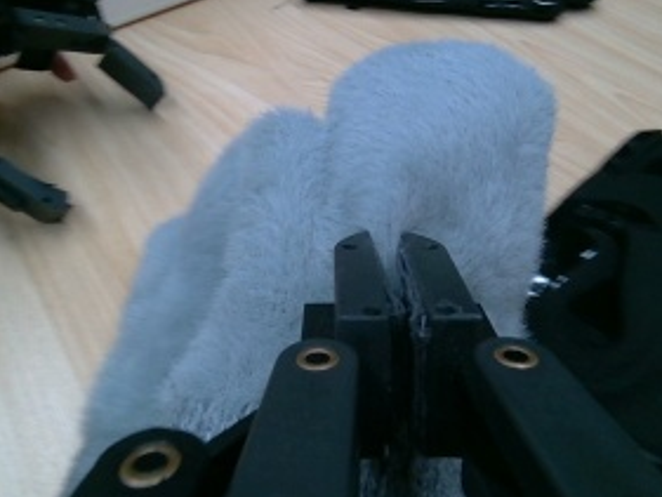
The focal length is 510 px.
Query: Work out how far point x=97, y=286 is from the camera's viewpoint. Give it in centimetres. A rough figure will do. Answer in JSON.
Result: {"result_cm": 24}
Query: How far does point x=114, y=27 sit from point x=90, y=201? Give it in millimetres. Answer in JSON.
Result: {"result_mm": 172}
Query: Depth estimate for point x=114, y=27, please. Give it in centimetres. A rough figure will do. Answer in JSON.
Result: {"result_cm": 37}
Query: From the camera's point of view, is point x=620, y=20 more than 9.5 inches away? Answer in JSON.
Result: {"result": true}
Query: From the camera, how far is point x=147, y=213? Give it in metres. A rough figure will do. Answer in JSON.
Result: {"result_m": 0.27}
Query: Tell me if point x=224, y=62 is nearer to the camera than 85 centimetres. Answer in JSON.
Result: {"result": true}
